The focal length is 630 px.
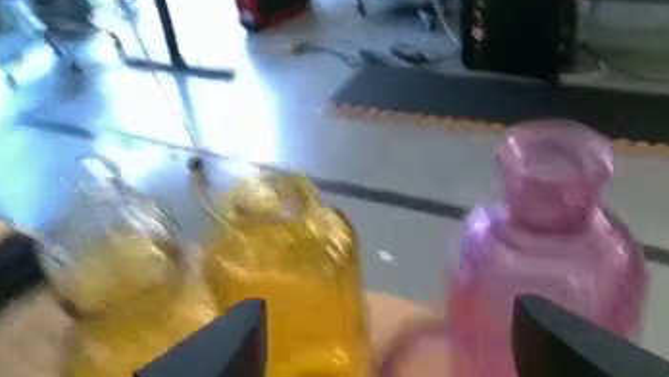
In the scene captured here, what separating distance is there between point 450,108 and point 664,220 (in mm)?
974

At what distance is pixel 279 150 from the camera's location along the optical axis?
2466 mm

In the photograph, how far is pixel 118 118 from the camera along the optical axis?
290.3 cm

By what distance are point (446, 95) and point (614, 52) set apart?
2.709ft

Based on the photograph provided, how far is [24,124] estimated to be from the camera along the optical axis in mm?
2967

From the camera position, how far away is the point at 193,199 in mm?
2264

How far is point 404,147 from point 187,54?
1614mm

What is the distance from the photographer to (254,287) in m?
0.224

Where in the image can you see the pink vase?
[546,287]

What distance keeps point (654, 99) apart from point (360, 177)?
1.219 m

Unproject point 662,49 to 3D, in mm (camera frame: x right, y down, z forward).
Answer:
(1461, -619, 2791)

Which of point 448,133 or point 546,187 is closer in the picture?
point 546,187

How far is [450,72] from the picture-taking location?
9.403ft

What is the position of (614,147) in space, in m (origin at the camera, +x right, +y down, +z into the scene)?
(0.990, -0.144, 2.207)

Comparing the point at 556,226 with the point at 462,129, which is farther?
the point at 462,129

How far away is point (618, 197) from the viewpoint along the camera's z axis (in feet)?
6.455

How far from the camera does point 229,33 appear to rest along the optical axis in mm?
3617

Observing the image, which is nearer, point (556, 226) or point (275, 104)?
point (556, 226)
